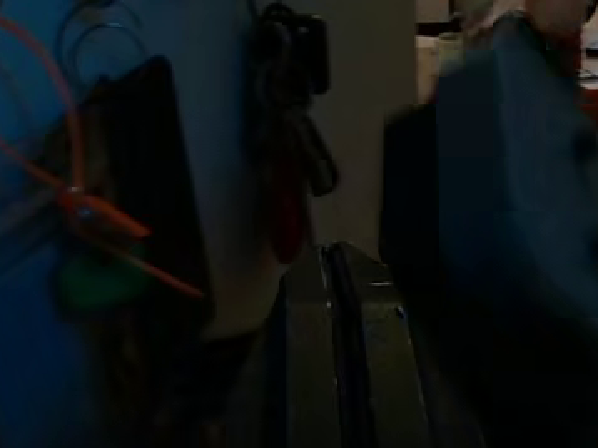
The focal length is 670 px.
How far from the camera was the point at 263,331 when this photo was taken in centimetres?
9.0

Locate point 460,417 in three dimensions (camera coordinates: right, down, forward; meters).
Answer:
(0.018, 0.022, 0.078)

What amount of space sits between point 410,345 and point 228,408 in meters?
0.02

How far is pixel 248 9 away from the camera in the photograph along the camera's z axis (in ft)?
0.74

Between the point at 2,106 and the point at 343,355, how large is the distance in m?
0.09

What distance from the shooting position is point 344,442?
73mm

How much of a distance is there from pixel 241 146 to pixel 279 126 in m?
0.02

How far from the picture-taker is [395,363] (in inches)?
3.19

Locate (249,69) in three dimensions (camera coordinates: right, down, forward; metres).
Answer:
(-0.017, -0.054, 0.232)

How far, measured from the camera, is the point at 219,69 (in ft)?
0.70

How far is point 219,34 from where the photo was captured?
21.1 centimetres

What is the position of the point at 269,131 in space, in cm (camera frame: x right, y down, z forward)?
(-1.1, -3.4, 24.1)

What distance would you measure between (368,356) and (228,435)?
0.061 feet

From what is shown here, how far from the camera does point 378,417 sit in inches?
2.93

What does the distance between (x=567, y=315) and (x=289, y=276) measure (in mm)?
46

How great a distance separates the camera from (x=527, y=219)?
0.11 meters

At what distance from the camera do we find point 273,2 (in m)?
0.24
